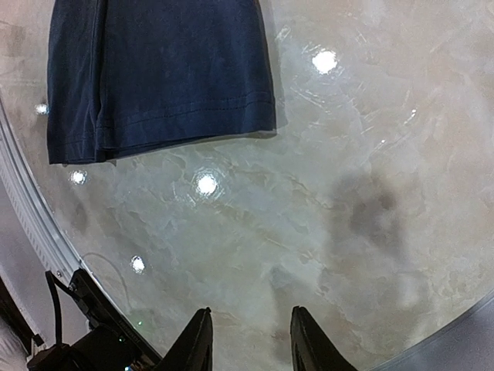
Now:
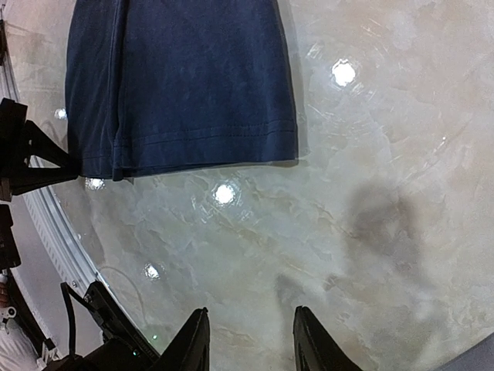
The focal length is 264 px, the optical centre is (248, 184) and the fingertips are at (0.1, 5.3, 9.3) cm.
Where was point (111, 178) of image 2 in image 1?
[93, 161]
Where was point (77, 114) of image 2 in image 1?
[59, 100]
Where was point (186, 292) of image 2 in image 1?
[167, 273]
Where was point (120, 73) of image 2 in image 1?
[101, 56]
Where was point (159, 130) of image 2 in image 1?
[140, 109]
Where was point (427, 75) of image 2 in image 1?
[396, 50]
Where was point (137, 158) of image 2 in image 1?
[119, 138]
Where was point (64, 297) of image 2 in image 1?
[49, 287]
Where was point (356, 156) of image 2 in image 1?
[327, 128]
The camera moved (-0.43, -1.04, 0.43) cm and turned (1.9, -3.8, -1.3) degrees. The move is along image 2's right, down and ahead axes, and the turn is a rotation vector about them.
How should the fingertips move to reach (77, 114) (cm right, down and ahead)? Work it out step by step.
Same point in image 1: (59, 100)
Lens distortion: too large to triangulate
Depth by eye: about 23.3 cm
Right of the camera: about -18.2 cm
Down from the camera: about -7.5 cm
From the fingertips = (right, down, depth) - fingertips = (-18.2, -7.5, 23.3) - (0.1, 5.3, 9.3) = (-18.3, -12.8, 14.0) cm
Would closing now pinch that exact spot? no
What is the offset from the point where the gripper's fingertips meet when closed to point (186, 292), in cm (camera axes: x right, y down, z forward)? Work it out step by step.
Same point in image 1: (167, 273)
Lens distortion: too large to triangulate
Depth by eye: about 21.0 cm
Right of the camera: about -5.3 cm
Down from the camera: about 9.3 cm
From the fingertips = (right, down, depth) - fingertips = (-5.3, 9.3, 21.0) - (0.1, 5.3, 9.3) = (-5.4, 4.0, 11.7) cm
Would closing now pinch that exact spot? no
